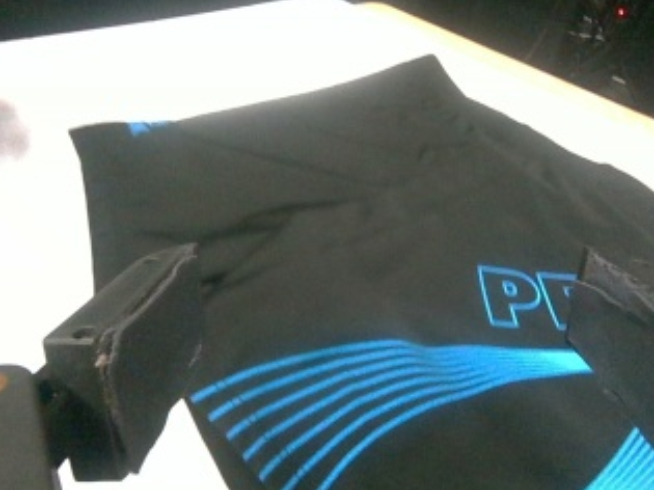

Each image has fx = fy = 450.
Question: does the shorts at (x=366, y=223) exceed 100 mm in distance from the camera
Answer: yes

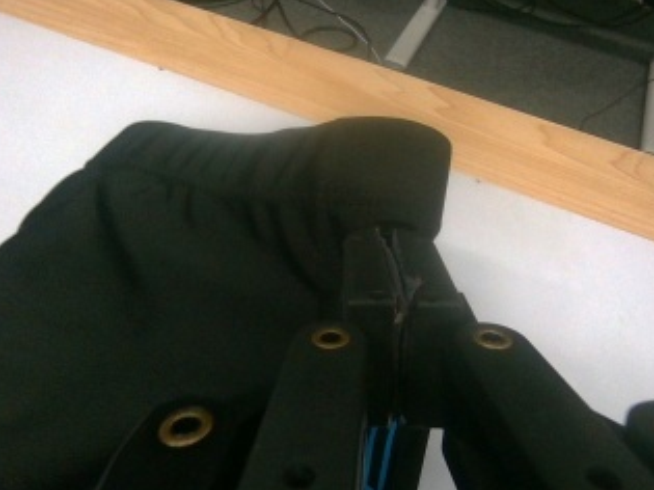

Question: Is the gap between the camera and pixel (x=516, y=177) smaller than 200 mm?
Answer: no

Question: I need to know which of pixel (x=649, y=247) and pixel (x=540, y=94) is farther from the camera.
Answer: pixel (x=540, y=94)

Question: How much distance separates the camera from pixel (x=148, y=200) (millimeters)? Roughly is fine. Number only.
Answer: 216

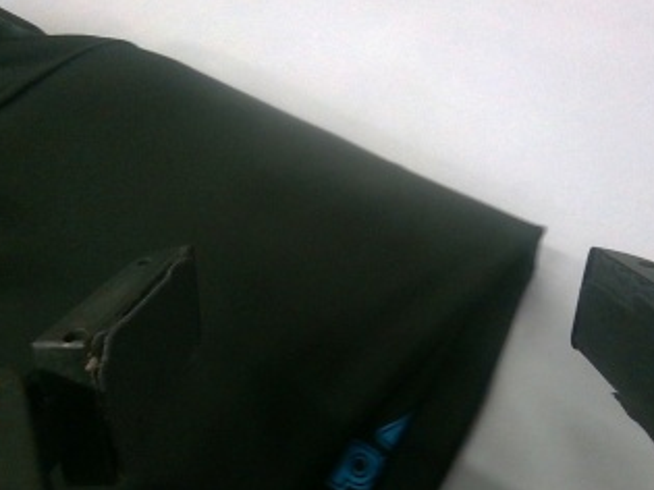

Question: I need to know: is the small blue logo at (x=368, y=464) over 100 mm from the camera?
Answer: no

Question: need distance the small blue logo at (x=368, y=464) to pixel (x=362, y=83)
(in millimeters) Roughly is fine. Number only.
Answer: 148

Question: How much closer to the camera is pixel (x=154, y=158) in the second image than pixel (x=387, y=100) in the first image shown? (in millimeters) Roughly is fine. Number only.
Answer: 160

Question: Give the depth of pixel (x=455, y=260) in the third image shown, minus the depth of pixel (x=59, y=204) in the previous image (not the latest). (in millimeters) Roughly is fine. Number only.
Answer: -110

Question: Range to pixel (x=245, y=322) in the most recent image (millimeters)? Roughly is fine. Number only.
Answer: 103

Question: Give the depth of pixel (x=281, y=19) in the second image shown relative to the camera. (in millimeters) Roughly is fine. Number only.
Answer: 1392

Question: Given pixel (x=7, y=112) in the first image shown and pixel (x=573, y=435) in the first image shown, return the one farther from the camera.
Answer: pixel (x=7, y=112) in the first image shown

